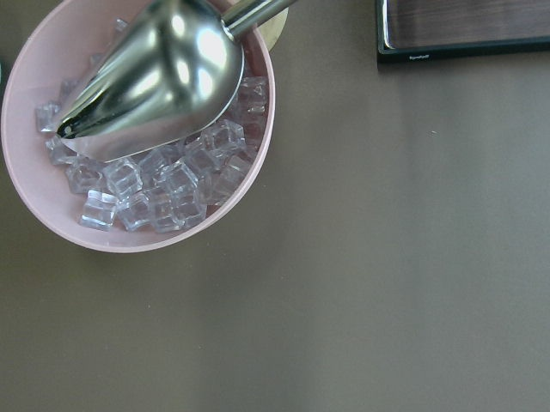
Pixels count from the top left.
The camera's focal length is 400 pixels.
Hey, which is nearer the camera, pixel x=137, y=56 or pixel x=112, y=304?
pixel x=137, y=56

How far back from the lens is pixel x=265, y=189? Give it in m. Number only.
0.348

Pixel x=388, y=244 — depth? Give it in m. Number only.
0.327

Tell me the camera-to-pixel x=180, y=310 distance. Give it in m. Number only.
0.348

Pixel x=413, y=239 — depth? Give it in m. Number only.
0.324

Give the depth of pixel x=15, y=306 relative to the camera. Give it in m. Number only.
0.373

